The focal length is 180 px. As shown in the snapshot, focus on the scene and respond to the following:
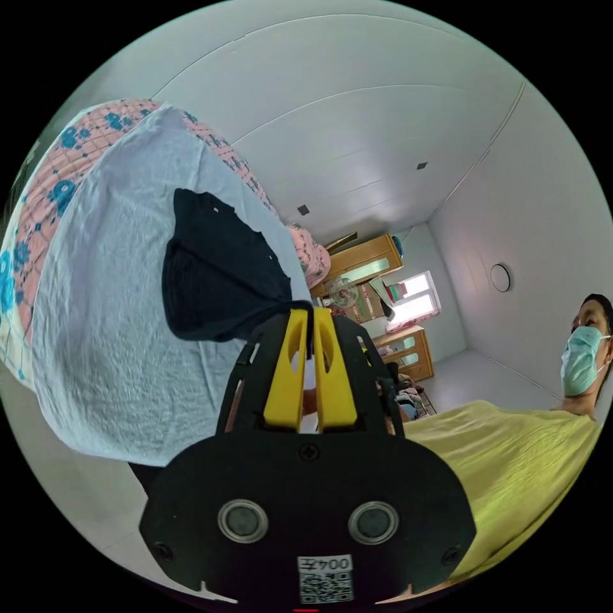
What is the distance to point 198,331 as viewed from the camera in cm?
29.2

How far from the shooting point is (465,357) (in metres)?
2.864

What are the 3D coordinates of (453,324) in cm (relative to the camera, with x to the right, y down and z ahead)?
(317.2, 28.4, 320.3)

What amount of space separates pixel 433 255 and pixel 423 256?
24.4 centimetres

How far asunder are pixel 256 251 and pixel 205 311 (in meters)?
0.376

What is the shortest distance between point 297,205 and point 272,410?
189.1 centimetres

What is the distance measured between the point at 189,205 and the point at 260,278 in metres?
0.311

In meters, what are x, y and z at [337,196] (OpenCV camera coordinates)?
(0.301, -1.186, 1.637)

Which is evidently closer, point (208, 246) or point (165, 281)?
point (165, 281)

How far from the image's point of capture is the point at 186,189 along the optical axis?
0.328 metres

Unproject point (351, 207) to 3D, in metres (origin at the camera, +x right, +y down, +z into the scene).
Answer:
(0.528, -1.262, 1.966)

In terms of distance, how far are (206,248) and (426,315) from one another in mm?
4066

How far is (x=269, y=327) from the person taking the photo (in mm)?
100

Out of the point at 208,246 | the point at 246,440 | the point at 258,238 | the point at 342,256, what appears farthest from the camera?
the point at 342,256

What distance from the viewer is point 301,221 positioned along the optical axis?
6.420 ft

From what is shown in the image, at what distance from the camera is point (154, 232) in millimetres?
250

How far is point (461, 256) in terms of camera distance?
2494 millimetres

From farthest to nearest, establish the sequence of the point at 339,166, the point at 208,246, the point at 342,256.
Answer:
the point at 342,256 → the point at 339,166 → the point at 208,246

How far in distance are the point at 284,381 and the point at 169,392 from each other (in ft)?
0.845

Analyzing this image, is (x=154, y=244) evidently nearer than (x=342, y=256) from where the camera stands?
Yes

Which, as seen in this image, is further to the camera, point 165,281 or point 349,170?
point 349,170

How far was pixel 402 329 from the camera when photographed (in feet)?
11.122

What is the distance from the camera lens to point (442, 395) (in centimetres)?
226.4
